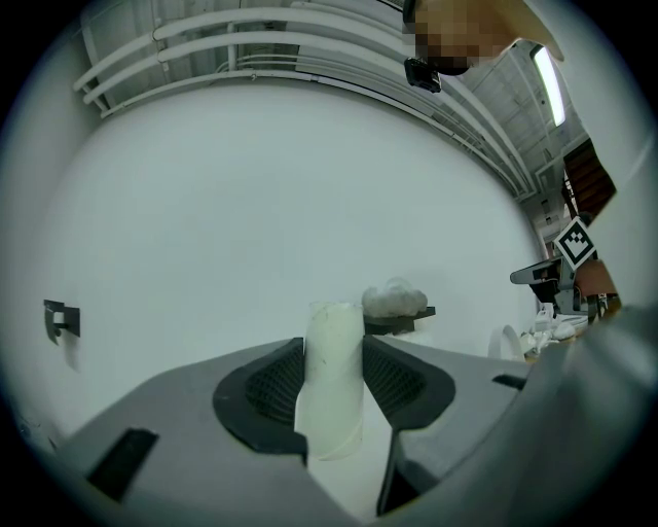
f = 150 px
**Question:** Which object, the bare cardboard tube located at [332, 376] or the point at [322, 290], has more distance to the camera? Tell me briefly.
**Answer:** It's the point at [322, 290].

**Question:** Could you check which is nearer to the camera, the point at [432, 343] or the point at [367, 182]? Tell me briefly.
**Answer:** The point at [432, 343] is nearer the lens.

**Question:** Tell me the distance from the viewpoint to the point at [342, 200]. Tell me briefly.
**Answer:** Roughly 47 centimetres from the viewpoint.

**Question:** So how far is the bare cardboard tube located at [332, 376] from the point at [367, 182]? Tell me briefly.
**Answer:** Estimated: 58 centimetres.

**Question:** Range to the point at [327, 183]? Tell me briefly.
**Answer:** 47 centimetres, roughly.

